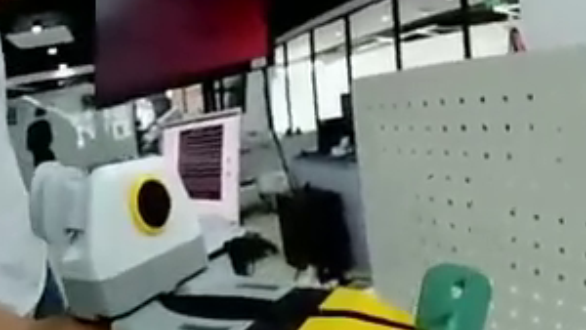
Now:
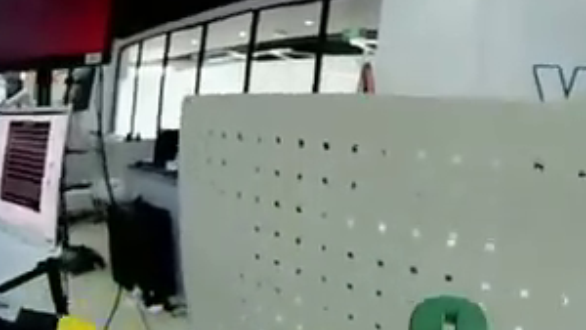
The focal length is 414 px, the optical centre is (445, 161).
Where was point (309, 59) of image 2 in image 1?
[456, 32]
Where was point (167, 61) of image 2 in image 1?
[314, 56]
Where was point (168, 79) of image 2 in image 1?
[319, 72]
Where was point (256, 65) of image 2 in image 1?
[405, 46]
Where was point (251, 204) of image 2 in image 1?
[420, 169]
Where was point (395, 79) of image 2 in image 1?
[541, 37]
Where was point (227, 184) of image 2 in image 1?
[399, 151]
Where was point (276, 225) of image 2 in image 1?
[444, 187]
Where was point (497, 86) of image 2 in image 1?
out of view
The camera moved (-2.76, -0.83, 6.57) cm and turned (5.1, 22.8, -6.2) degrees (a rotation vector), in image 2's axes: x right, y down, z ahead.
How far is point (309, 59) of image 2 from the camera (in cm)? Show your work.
Match in image 1: (456, 32)
Lens distortion: too large to triangulate
Depth by eye ~ 388.6 cm
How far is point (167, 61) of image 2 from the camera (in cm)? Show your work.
Match in image 1: (314, 56)
Lens distortion: too large to triangulate
Depth by eye ~ 480.4 cm
